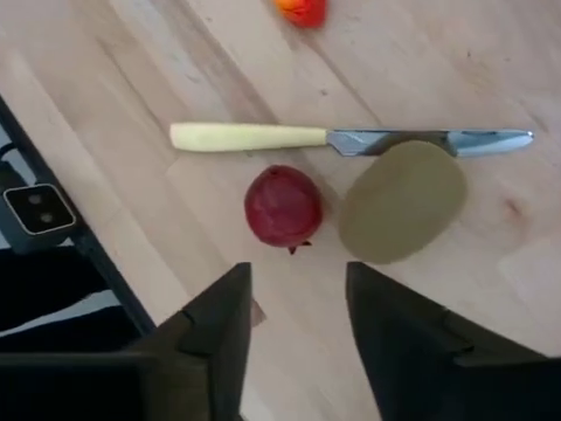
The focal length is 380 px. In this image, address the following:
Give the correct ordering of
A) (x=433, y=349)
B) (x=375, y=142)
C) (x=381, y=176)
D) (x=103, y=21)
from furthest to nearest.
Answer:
(x=103, y=21) → (x=375, y=142) → (x=381, y=176) → (x=433, y=349)

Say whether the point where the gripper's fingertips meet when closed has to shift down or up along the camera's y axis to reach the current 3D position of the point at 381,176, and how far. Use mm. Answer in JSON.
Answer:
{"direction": "up", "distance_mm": 37}

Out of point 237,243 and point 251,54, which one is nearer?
point 251,54

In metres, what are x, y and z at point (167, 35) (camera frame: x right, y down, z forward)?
(-0.080, -0.123, 0.262)

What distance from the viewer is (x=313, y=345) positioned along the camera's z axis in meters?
0.261

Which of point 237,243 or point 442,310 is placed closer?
point 442,310

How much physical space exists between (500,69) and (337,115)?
3.46 inches

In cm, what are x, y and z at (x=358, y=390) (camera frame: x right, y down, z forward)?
(5.2, 12.1, 25.5)

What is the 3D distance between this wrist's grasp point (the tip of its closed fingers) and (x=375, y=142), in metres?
0.140

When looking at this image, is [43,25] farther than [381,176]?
Yes

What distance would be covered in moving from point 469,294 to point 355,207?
3.52 inches

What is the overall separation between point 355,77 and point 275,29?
0.198 ft

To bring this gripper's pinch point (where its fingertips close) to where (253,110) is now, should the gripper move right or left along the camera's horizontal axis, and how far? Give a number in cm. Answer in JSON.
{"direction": "left", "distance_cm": 2.3}

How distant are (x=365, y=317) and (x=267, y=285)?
0.180 m

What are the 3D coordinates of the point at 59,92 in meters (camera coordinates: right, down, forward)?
(-0.183, -0.097, 0.301)

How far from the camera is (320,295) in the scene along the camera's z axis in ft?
0.834

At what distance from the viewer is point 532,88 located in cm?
20.0

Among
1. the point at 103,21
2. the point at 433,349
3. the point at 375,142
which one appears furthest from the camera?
the point at 103,21

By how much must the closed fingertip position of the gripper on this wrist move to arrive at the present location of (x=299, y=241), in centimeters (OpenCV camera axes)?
(0.6, -0.1, 11.1)

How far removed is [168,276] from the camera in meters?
0.292

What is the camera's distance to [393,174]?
195 mm

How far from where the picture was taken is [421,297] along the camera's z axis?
0.082 m

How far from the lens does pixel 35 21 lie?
0.297 m

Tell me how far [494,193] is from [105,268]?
0.953ft

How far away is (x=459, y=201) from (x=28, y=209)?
292mm

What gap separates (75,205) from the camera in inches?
12.29

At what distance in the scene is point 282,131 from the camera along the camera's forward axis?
0.776 feet
